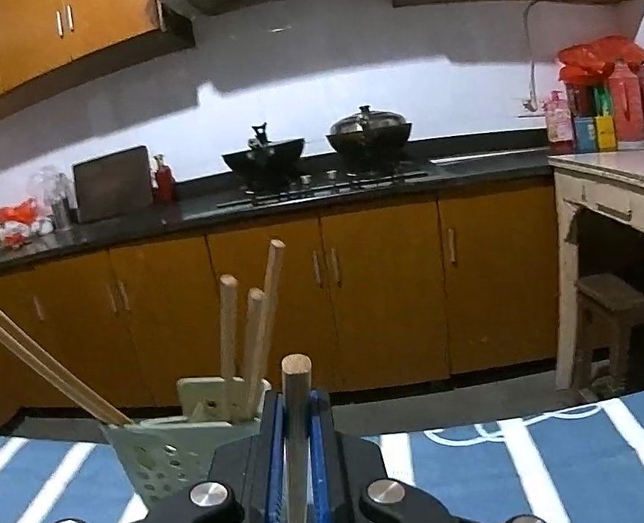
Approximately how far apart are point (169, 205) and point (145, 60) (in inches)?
27.85

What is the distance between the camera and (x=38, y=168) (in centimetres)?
202.3

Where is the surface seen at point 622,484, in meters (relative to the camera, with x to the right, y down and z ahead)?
(0.280, 0.198, 0.320)

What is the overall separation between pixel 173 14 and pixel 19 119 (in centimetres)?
108.9

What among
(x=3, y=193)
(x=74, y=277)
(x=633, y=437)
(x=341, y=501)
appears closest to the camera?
(x=341, y=501)

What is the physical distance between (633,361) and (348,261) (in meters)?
1.035

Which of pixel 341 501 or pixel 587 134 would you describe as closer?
pixel 341 501

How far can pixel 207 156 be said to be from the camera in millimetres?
1965

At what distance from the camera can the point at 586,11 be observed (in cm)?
166.3

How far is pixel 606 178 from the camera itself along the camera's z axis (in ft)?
3.146

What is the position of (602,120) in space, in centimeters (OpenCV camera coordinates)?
(116.5, -59.5, 159.5)

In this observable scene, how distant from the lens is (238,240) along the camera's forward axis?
4.847 ft

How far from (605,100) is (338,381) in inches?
62.97

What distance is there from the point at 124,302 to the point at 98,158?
0.830 metres

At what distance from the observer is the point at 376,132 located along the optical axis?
1.536 meters

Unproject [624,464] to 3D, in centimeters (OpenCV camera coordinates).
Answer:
(29.7, 19.0, 34.4)

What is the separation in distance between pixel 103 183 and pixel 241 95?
30.09 inches

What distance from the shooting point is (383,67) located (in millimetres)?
1824

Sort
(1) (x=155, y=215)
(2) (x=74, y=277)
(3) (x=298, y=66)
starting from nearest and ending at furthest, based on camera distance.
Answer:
(2) (x=74, y=277) < (1) (x=155, y=215) < (3) (x=298, y=66)

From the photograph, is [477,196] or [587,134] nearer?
[477,196]

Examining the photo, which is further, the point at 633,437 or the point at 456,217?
the point at 456,217

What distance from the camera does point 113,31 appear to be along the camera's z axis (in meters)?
1.491

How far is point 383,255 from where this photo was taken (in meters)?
1.462
